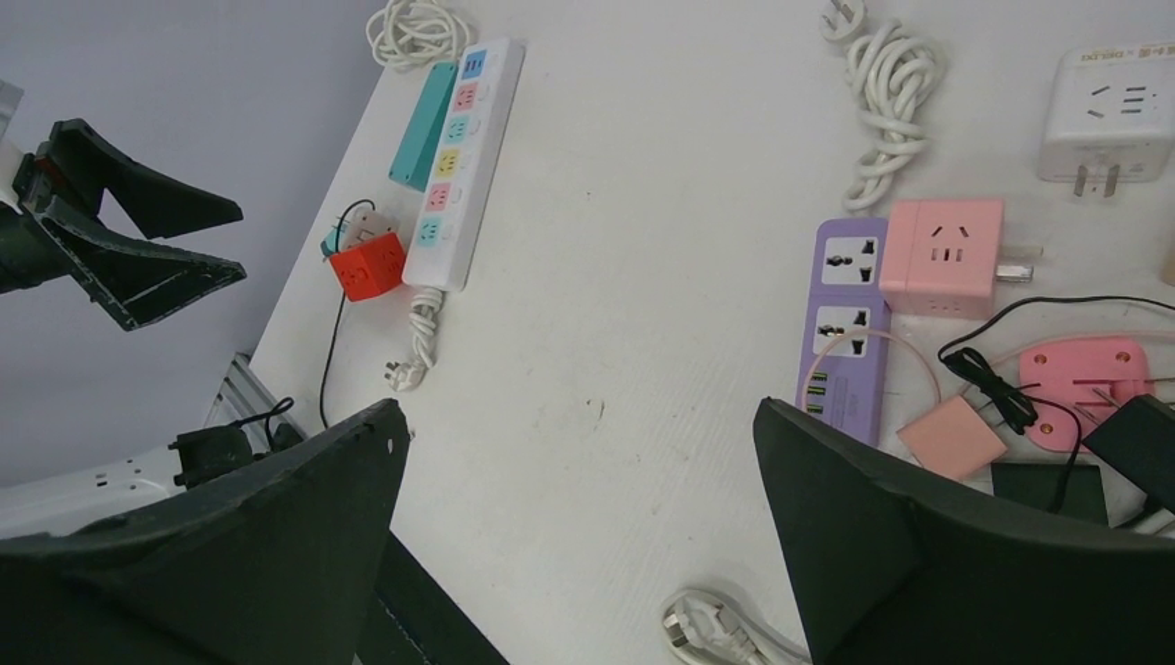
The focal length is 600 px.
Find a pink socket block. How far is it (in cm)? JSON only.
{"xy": [944, 234], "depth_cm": 34.9}
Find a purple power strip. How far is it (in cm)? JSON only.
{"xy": [845, 304], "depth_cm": 39.6}
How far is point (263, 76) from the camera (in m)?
0.820
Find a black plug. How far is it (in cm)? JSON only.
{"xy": [1132, 439], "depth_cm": 29.1}
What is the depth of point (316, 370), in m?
0.792
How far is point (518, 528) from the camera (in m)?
0.542
